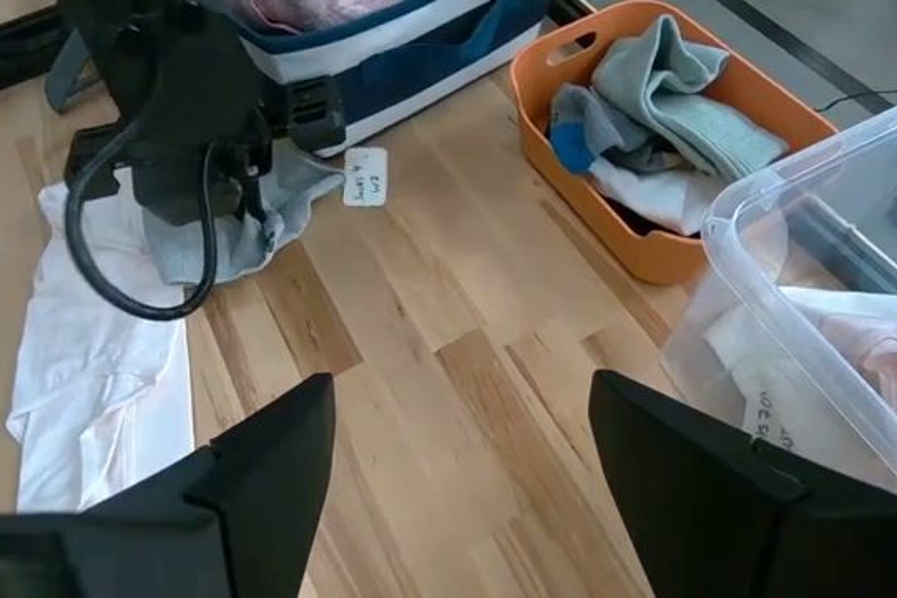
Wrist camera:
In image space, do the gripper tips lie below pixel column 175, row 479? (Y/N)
N
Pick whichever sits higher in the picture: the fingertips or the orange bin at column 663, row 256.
the orange bin at column 663, row 256
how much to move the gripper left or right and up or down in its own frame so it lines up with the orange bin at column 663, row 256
right by 14.7 centimetres; down by 3.9 centimetres
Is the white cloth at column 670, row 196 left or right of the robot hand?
right
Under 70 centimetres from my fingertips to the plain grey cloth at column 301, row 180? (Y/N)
Y
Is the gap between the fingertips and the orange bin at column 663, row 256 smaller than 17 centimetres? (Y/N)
N
